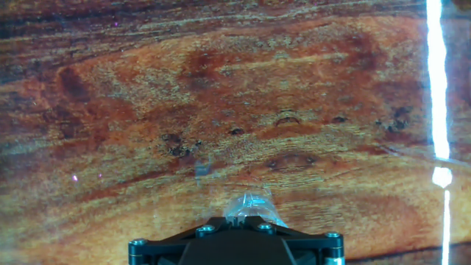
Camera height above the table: 18.7 inches
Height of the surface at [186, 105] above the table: 0.0 inches
